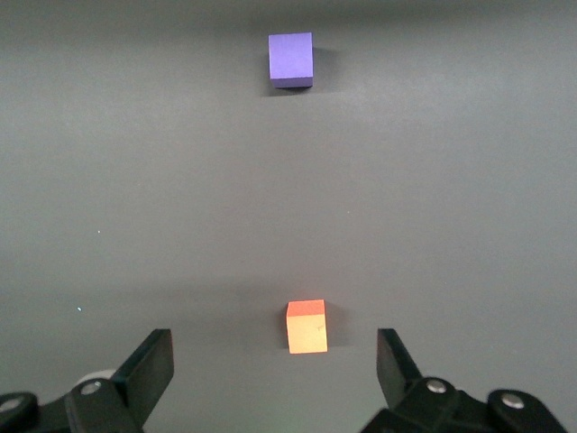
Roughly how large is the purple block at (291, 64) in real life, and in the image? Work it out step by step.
Physical size ≈ 7.2 cm
Opposite edges: (290, 34), (292, 86)
Apparent size = √((292 − 290)² + (86 − 34)²) = 52 px
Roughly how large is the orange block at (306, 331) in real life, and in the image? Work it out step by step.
Physical size ≈ 8.0 cm
Opposite edges: (304, 301), (308, 352)
Apparent size = √((308 − 304)² + (352 − 301)²) = 51 px
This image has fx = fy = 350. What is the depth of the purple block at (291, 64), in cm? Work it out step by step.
Depth = focal length × physical size ÷ apparent size = 350 × 7.2 ÷ 52 = 48.5 cm
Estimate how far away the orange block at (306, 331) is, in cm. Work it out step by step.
Depth = focal length × physical size ÷ apparent size = 350 × 8.0 ÷ 51 = 54.9 cm
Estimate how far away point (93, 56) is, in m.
0.56
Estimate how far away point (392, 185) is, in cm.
56.5
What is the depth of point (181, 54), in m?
0.56
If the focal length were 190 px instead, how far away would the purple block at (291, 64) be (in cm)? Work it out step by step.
Depth = focal length × physical size ÷ apparent size = 190 × 7.2 ÷ 52 = 26.3 cm
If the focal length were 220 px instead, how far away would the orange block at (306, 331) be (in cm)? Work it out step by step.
Depth = focal length × physical size ÷ apparent size = 220 × 8.0 ÷ 51 = 34.5 cm
